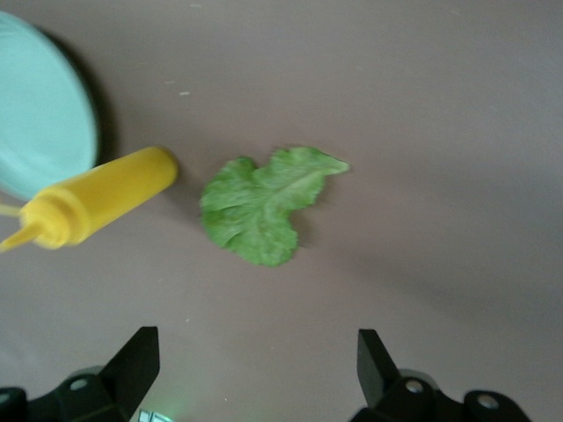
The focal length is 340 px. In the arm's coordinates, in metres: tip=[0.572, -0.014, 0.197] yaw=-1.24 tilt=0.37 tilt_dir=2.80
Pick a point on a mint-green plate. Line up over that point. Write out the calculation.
Mint-green plate: pixel (47, 119)
Going straight down, the gripper lands at: (314, 202)
Offset right in the picture: about -0.308 m
Offset up in the picture: about 0.070 m
Picture right, in the arm's axes = (cos(yaw), sin(yaw)) = (cos(-1.24), sin(-1.24)) = (0.325, -0.946)
Picture up, in the arm's axes = (-sin(yaw), cos(yaw)) = (0.946, 0.325)
Move = offset right * picture right + offset up * picture up = -0.308 * (0.325, -0.946) + 0.070 * (0.946, 0.325) = (-0.034, 0.314) m
Goal = tip + move = (0.572, -0.014) + (-0.034, 0.314) = (0.538, 0.300) m
Distance to move = sqrt((-0.034)^2 + 0.314^2) = 0.316 m
Already lined up (within 0.02 m)? 0.316 >= 0.02, so no
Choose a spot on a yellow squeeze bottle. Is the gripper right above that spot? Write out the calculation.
Yellow squeeze bottle: pixel (69, 210)
Going straight down, the gripper lands at: (314, 202)
Offset right in the picture: about -0.162 m
Offset up in the picture: about 0.027 m, ignoring height (the point only appears below the landing spot because of the viewpoint)
Picture right, in the arm's axes = (cos(yaw), sin(yaw)) = (cos(-1.24), sin(-1.24)) = (0.325, -0.946)
Picture up, in the arm's axes = (-sin(yaw), cos(yaw)) = (0.946, 0.325)
Move = offset right * picture right + offset up * picture up = -0.162 * (0.325, -0.946) + 0.027 * (0.946, 0.325) = (-0.027, 0.162) m
Goal = tip + move = (0.572, -0.014) + (-0.027, 0.162) = (0.545, 0.148) m
Distance to move = sqrt((-0.027)^2 + 0.162^2) = 0.164 m
Lined up (within 0.02 m)? 0.164 >= 0.02, so no
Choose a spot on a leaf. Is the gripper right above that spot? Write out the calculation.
Leaf: pixel (249, 201)
Going straight down, the gripper lands at: (314, 202)
Offset right in the picture: about -0.069 m
Offset up in the picture: about -0.008 m
Picture right, in the arm's axes = (cos(yaw), sin(yaw)) = (cos(-1.24), sin(-1.24)) = (0.325, -0.946)
Picture up, in the arm's axes = (-sin(yaw), cos(yaw)) = (0.946, 0.325)
Move = offset right * picture right + offset up * picture up = -0.069 * (0.325, -0.946) + (-0.008) * (0.946, 0.325) = (-0.030, 0.063) m
Goal = tip + move = (0.572, -0.014) + (-0.030, 0.063) = (0.542, 0.049) m
Distance to move = sqrt((-0.030)^2 + 0.063^2) = 0.070 m
Lined up (within 0.02 m)? 0.070 >= 0.02, so no
